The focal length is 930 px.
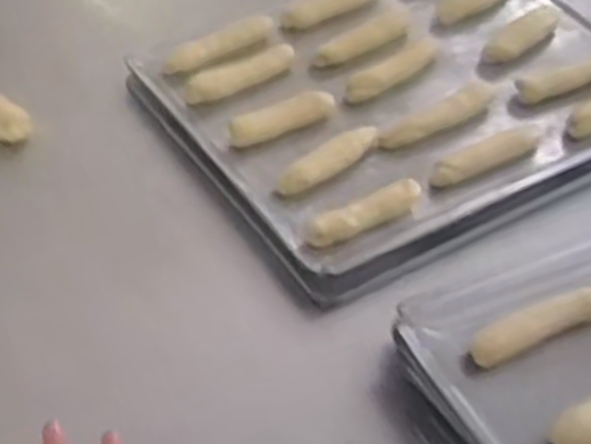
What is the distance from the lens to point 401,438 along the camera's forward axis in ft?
2.29

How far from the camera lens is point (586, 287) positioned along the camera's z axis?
72.4cm

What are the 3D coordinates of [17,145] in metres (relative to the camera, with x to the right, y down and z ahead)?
(-0.258, -0.071, 0.843)

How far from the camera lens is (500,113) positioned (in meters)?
0.94

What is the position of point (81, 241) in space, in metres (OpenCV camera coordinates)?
(-0.189, 0.017, 0.802)

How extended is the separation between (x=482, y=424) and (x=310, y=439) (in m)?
0.12

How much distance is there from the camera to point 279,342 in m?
0.73

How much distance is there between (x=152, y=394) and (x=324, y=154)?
0.853 feet

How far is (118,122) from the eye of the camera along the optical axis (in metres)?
0.90

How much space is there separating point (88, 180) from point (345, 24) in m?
0.32

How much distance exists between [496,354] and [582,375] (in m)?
0.07

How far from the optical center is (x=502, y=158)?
870 mm

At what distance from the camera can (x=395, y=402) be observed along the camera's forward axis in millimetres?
711

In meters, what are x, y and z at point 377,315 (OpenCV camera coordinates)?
(0.061, 0.074, 0.734)

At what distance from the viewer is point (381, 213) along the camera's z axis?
790 millimetres

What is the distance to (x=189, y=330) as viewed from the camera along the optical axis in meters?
0.76
